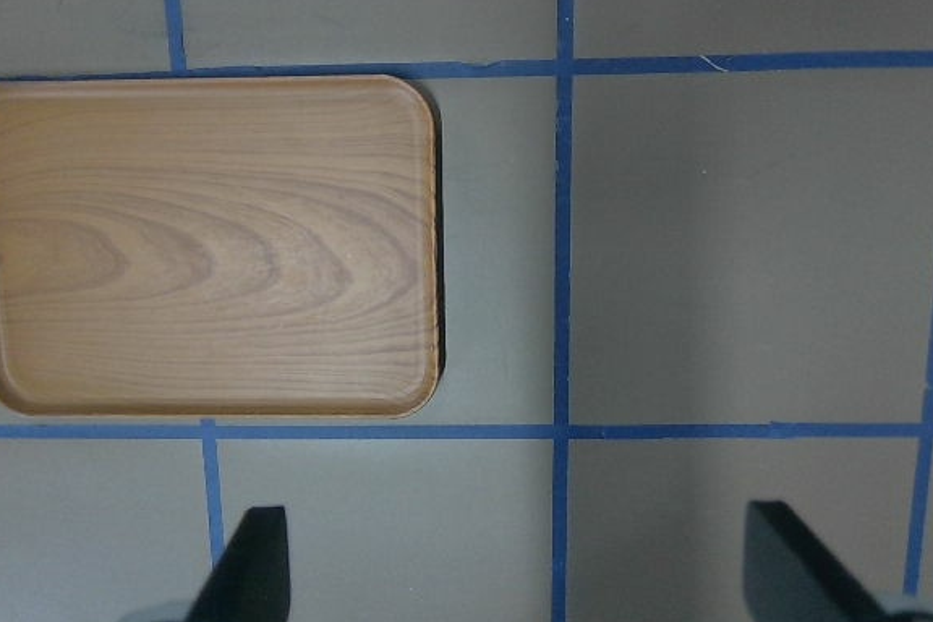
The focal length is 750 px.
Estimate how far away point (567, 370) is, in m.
0.503
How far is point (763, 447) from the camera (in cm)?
50.7
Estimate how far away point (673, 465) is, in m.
0.513
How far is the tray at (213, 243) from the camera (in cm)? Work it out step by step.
True size ~ 22.5 cm
Edges: (194, 79), (200, 413)
Apparent size = sqrt((200 - 194)**2 + (413 - 79)**2) = 334 px
Depth = focal length * true size / apparent size = 750 * 22.5 / 334 = 50.5 cm
